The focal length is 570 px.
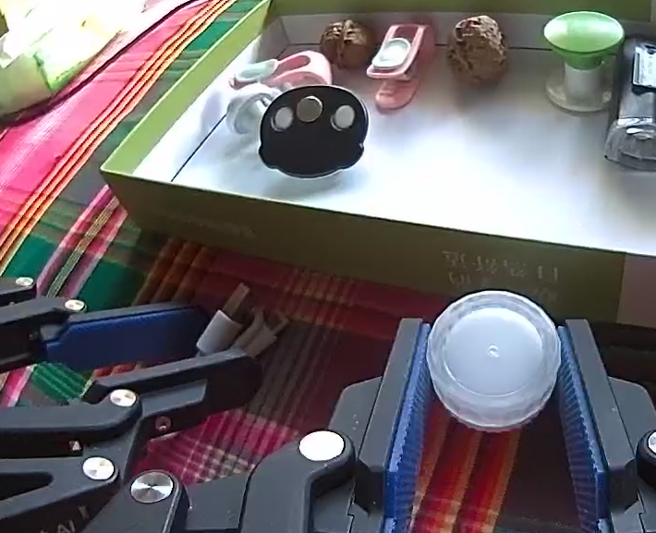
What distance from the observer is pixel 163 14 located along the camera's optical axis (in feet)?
1.377

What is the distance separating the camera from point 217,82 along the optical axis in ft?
0.898

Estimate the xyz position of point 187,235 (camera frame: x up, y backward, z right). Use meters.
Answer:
(0.011, -0.227, -0.058)

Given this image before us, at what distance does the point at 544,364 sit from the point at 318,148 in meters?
0.144

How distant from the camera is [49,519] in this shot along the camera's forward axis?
9.7 centimetres

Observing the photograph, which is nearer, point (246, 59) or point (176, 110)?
point (176, 110)

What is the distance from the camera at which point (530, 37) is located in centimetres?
23.7

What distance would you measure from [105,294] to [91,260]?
0.028 meters

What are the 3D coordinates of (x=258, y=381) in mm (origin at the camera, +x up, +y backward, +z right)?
(-35, -174, -23)

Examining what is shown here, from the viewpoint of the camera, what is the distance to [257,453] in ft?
0.554

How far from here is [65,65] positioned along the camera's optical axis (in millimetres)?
385

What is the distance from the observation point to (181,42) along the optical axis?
1.220ft

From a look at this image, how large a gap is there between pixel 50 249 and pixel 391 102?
0.620ft

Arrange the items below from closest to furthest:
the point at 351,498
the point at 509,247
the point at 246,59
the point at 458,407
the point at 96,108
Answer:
1. the point at 351,498
2. the point at 458,407
3. the point at 509,247
4. the point at 246,59
5. the point at 96,108

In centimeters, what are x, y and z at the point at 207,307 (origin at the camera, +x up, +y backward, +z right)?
(-1.6, -21.1, -4.6)

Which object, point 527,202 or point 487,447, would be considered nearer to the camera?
point 487,447

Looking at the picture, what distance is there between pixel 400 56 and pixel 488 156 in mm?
63

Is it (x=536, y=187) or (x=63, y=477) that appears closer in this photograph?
(x=63, y=477)

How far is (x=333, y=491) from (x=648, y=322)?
11.1cm

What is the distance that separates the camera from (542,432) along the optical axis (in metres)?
0.143

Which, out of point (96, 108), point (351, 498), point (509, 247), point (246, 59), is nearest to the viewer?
point (351, 498)

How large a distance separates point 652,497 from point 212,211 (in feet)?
0.548

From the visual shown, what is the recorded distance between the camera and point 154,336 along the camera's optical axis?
0.186 meters
